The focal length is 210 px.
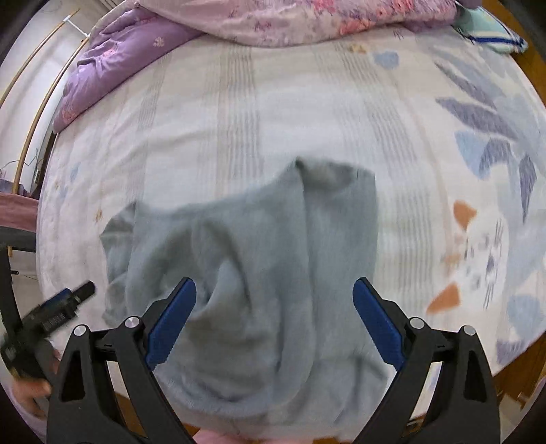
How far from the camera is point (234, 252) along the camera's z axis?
0.300 meters

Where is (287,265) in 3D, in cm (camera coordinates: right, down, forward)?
(2.1, 5.6, 28.2)

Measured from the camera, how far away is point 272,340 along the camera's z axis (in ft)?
0.889

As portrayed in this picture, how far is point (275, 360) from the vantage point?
264 millimetres

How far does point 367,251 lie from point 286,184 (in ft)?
0.487

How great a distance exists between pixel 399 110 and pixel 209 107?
36.2 cm

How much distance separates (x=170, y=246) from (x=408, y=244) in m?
0.370

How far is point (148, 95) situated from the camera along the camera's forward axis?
1.376 ft

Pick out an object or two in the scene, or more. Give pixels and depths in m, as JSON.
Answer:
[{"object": "bed", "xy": [273, 113], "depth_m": 0.330}]

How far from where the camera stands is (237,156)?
0.329 metres

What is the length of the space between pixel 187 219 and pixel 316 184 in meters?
0.206

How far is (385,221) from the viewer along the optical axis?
26.5 cm

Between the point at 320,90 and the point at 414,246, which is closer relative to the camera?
the point at 414,246

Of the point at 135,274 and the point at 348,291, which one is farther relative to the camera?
the point at 135,274

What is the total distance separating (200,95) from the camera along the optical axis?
14.82 inches

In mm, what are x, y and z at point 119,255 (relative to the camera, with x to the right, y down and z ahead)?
(-315, 66, 350)

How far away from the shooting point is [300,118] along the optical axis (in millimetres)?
318
